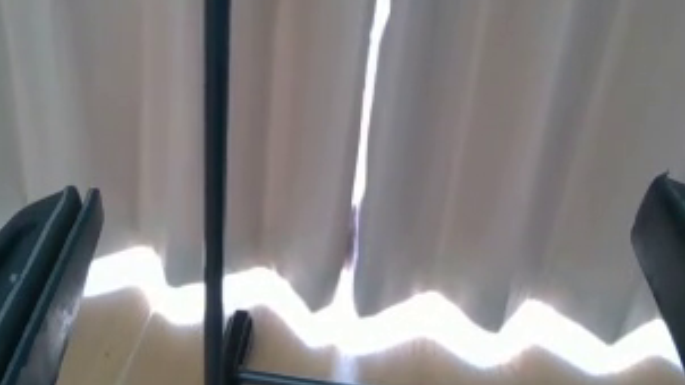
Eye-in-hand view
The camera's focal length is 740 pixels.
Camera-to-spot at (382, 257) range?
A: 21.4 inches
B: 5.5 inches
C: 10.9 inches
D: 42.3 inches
D
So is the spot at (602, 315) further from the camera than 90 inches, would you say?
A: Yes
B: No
B
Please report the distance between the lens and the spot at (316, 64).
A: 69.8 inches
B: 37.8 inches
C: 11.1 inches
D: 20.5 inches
B
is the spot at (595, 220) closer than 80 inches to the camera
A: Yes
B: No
A
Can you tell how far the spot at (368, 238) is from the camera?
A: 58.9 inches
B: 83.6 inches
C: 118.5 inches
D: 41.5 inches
D
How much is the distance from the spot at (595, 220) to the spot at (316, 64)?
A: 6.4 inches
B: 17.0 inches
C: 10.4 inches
B
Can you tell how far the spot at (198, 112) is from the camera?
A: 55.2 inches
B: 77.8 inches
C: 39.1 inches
C
